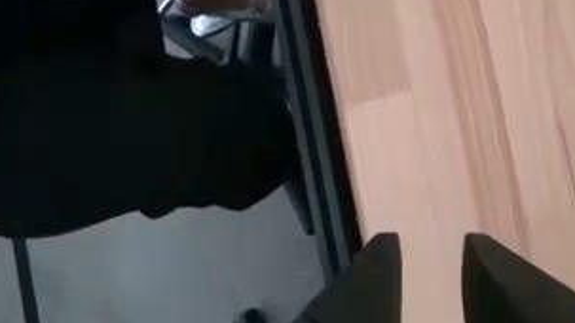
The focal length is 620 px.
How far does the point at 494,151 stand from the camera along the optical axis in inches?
11.51

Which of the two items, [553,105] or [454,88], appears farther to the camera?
[454,88]

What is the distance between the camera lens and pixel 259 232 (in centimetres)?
128.5

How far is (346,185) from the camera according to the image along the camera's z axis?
13.69 inches

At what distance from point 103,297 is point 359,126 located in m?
1.382

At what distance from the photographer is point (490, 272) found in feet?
0.275

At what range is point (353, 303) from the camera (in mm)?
74

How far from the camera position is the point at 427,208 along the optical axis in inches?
12.42

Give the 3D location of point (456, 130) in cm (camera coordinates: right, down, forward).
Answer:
(8.6, -1.6, 30.4)

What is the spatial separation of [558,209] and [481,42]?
0.295ft

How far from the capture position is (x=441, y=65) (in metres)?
0.308

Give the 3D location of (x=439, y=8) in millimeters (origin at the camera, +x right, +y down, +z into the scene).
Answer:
(79, -79, 307)

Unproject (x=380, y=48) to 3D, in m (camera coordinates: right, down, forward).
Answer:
(0.051, -0.061, 0.329)

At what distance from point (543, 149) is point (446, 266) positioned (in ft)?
0.258

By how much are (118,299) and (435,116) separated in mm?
1376

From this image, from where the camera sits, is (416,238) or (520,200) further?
(416,238)

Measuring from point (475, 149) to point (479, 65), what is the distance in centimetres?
4.2

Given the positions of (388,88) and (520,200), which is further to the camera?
(388,88)

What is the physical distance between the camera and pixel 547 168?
0.906 ft

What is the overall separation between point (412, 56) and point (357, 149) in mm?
60

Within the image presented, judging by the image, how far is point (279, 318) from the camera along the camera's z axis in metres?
1.264
